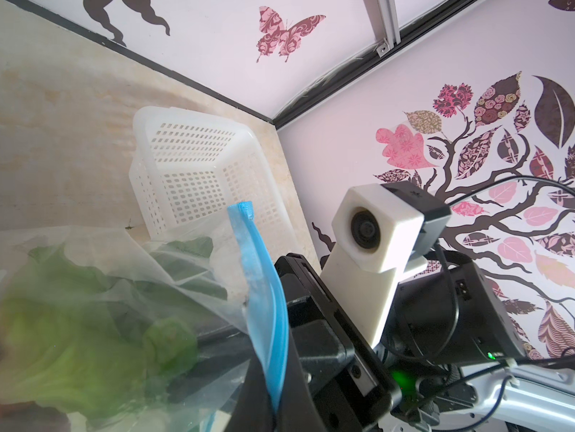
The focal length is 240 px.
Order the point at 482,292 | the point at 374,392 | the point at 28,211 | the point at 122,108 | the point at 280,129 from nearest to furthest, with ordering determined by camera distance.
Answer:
1. the point at 374,392
2. the point at 482,292
3. the point at 28,211
4. the point at 122,108
5. the point at 280,129

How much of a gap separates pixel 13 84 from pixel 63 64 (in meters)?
0.075

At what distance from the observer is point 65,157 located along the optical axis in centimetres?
27.9

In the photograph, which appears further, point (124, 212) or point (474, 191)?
point (474, 191)

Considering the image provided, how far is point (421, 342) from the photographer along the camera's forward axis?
0.184 meters

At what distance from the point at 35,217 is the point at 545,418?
56.7cm

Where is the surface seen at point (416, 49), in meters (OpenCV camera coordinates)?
(0.366, -0.446, 0.696)

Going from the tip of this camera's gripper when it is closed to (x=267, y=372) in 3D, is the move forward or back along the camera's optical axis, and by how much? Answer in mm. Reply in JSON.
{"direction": "back", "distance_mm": 26}

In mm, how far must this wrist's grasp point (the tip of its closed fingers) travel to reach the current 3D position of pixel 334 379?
70

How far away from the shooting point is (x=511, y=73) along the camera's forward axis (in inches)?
24.02

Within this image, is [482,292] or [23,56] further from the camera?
[23,56]

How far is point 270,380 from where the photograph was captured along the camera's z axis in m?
0.068

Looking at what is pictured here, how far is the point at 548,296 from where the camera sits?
0.613m

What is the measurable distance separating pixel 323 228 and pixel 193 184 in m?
0.526

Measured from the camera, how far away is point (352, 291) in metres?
0.148

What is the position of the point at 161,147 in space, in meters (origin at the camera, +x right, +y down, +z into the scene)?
(-0.192, -0.098, 0.348)

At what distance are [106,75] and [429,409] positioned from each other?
0.564 m

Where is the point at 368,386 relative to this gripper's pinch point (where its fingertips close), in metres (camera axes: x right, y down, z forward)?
(0.049, 0.036, 0.037)

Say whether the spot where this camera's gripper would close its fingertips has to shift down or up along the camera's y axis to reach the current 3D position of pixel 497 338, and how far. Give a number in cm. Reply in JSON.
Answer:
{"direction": "down", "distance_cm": 2.4}

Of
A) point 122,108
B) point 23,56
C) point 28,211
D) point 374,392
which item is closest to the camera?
point 374,392

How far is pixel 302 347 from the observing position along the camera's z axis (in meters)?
0.122

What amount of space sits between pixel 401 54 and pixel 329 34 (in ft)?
0.788

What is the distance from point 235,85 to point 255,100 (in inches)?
4.39

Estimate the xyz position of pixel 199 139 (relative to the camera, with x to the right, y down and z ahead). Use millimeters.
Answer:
(-149, -122, 392)

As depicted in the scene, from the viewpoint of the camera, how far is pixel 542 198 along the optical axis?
0.603 meters

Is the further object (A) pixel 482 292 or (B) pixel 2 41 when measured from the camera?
(B) pixel 2 41

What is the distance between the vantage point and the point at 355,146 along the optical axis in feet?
2.598
